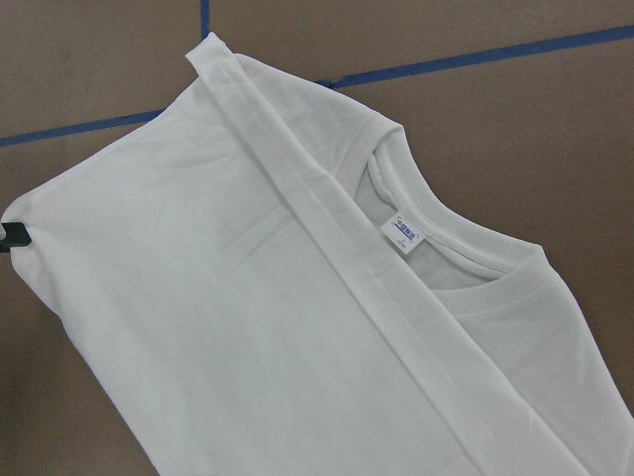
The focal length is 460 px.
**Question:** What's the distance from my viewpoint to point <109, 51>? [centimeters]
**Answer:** Approximately 49.1 centimeters.

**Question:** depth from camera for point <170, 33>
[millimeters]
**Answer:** It's about 470 millimeters away.

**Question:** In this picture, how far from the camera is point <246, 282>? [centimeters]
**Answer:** That's 39.6 centimeters.

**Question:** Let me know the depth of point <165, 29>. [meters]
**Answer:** Estimated at 0.472 meters.

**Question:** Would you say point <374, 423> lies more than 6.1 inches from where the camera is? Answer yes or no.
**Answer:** yes

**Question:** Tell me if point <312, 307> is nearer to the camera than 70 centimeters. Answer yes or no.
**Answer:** yes

